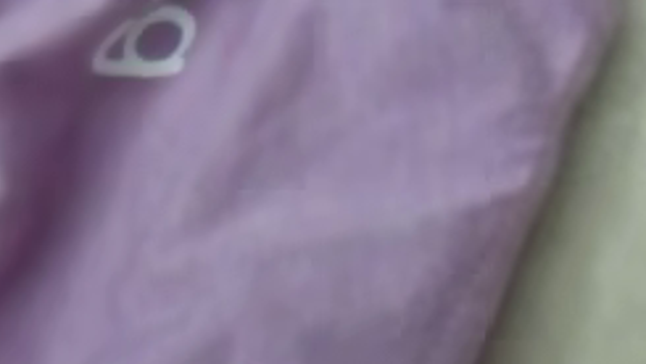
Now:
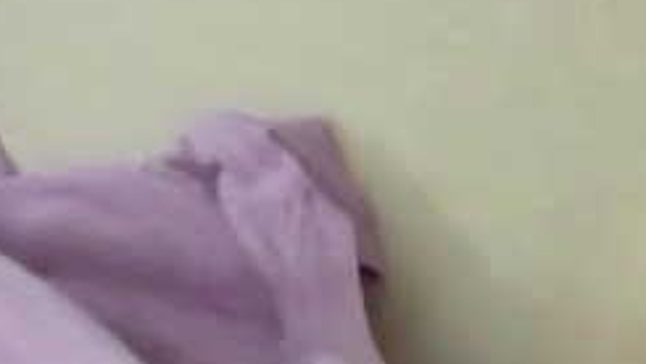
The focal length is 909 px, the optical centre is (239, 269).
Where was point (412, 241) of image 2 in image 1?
out of view
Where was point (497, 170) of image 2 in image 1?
out of view
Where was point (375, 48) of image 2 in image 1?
out of view
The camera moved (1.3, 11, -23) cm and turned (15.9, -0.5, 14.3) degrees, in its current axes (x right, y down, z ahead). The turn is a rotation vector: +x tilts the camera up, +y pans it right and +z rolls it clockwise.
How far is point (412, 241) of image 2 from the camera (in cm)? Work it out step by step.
Same point in image 1: out of view, so can't triangulate
Estimated depth ≈ 32.9 cm
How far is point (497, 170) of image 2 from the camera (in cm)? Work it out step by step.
Same point in image 1: out of view, so can't triangulate
Estimated depth ≈ 32.4 cm
